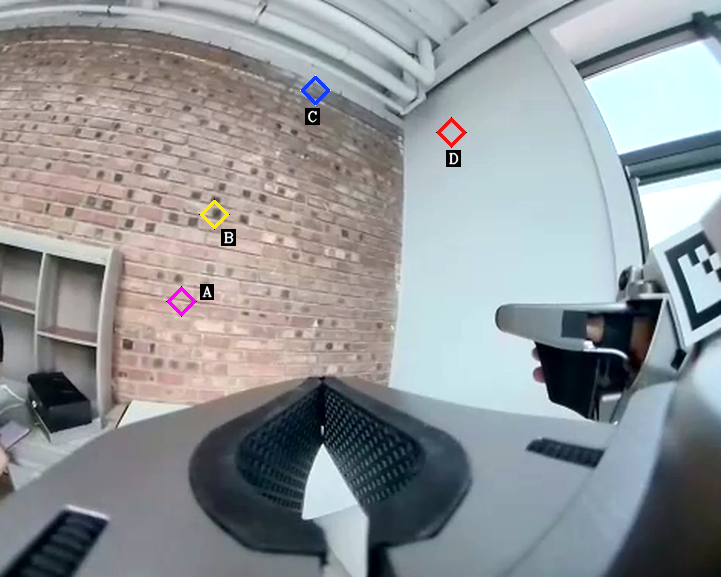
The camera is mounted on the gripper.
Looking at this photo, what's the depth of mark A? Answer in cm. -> It's roughly 72.1 centimeters from the lens.
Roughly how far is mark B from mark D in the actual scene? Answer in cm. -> It's about 142.7 centimeters.
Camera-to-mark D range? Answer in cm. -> 124.3 centimeters from the camera.
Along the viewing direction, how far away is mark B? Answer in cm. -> Estimated at 78.9 centimeters.
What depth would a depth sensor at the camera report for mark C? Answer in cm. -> Depth: 107.3 centimeters.
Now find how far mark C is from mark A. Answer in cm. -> Just about 135.6 centimeters.
